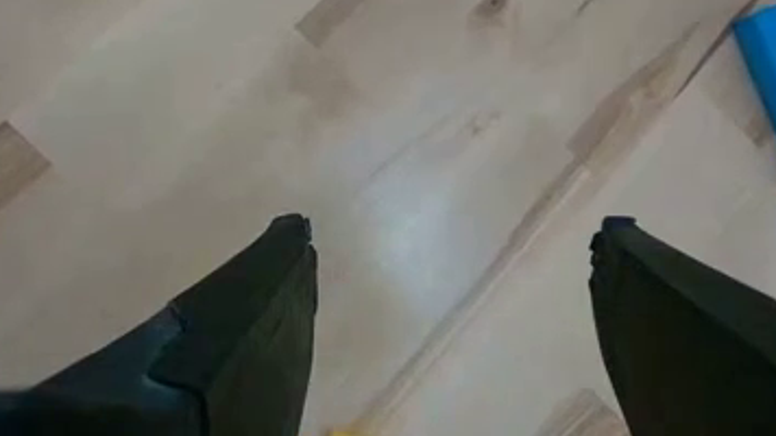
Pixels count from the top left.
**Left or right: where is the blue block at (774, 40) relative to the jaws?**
right

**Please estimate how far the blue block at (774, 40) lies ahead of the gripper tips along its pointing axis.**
~19.6 centimetres

